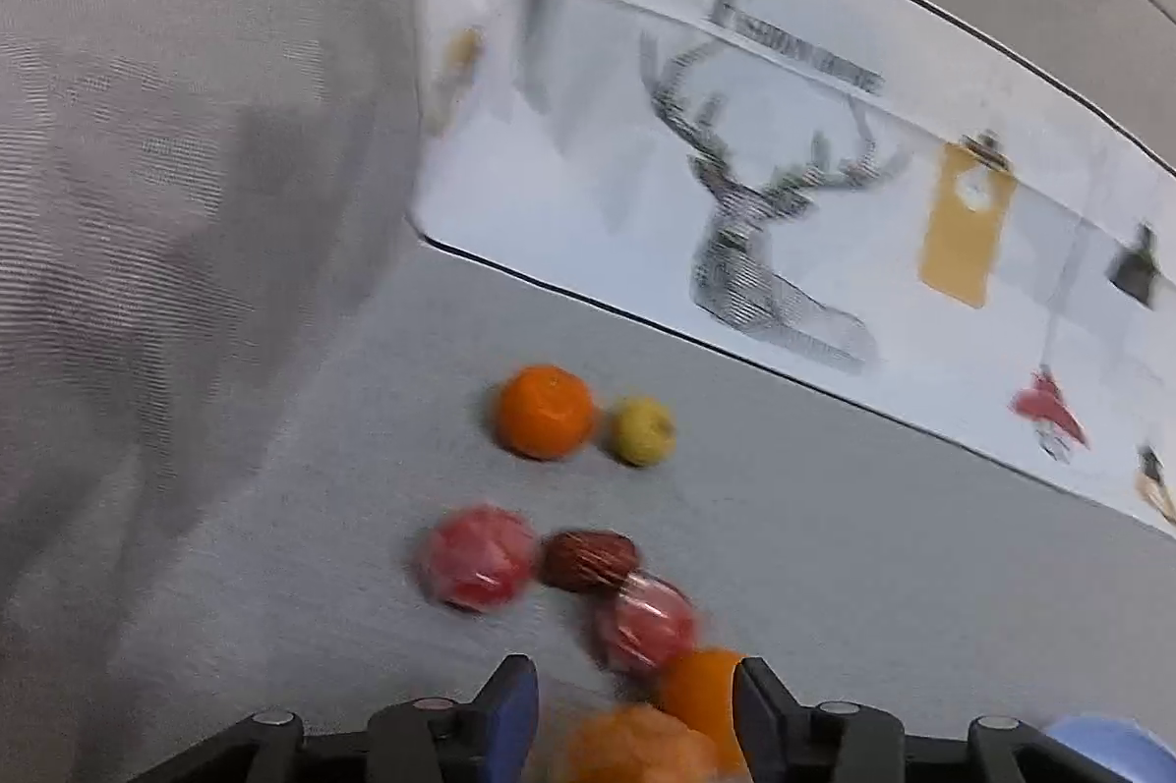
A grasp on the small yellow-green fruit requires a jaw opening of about 28 millimeters.
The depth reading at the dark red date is 236 millimeters.
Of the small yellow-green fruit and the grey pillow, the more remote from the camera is the small yellow-green fruit.
